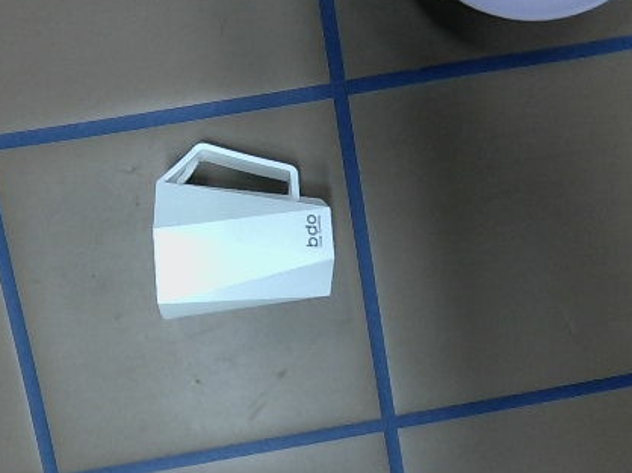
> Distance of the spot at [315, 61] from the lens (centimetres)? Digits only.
46.5
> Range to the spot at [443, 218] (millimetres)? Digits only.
486
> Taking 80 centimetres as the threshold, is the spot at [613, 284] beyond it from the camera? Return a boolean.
False
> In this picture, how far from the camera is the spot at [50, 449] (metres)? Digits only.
0.486
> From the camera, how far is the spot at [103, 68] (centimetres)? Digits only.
45.5
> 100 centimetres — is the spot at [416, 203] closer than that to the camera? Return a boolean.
True
